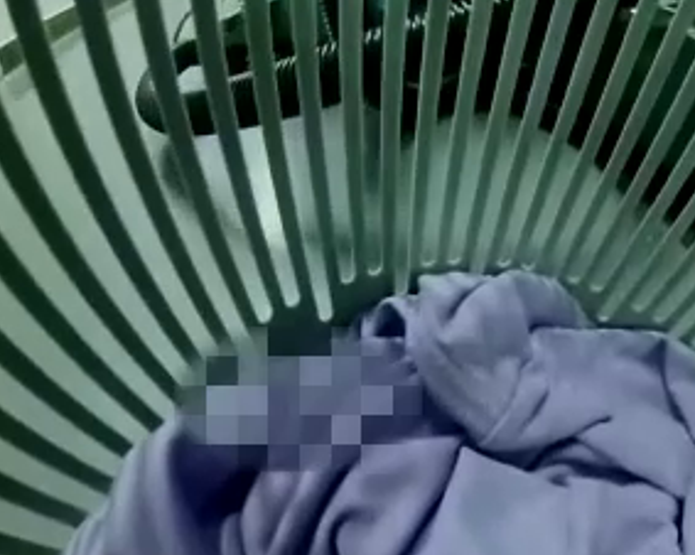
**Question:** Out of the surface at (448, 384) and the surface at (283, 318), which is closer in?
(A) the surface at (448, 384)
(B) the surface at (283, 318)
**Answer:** A

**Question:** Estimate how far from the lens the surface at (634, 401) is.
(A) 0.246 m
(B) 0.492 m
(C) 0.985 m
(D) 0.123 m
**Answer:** D

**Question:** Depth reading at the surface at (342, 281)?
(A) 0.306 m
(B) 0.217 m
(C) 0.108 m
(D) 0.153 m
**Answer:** D

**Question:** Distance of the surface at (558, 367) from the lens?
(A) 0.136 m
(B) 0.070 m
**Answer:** A

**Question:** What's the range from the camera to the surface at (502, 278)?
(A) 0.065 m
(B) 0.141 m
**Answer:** B

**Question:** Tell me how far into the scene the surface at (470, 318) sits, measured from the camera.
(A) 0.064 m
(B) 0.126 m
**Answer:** B

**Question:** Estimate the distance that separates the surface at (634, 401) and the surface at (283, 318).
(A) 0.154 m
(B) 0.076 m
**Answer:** A

